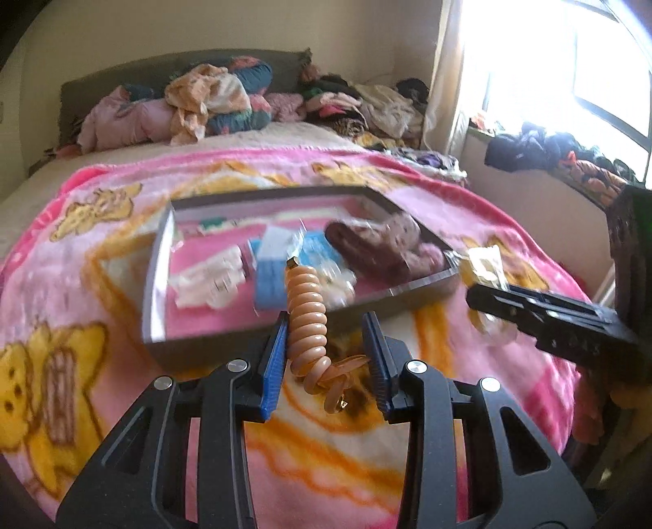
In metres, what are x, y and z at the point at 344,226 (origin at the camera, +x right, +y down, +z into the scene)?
(0.021, -0.036, 0.277)

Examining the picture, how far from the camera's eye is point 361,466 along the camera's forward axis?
4.53 inches

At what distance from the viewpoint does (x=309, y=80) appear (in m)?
1.576

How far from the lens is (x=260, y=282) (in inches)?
7.68

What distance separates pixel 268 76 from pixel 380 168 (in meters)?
1.013

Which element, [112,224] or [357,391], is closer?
[357,391]

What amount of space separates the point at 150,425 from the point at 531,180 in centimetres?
177.4

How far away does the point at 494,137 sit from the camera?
132.5cm

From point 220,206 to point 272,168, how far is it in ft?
0.860

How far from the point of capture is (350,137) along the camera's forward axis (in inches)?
59.04

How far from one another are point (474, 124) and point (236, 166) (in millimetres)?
1865

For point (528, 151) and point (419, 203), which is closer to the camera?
point (419, 203)

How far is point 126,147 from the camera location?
2.730 ft

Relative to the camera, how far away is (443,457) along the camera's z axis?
3.9 cm

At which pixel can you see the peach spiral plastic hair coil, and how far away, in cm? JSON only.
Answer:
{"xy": [307, 322], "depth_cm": 11.0}

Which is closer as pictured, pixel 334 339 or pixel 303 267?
pixel 303 267

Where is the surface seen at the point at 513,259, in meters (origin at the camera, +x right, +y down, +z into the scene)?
(0.319, 0.000, 0.337)

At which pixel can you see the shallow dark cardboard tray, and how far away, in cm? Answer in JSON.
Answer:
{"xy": [424, 287], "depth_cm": 20.8}

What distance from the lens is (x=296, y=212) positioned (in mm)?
356
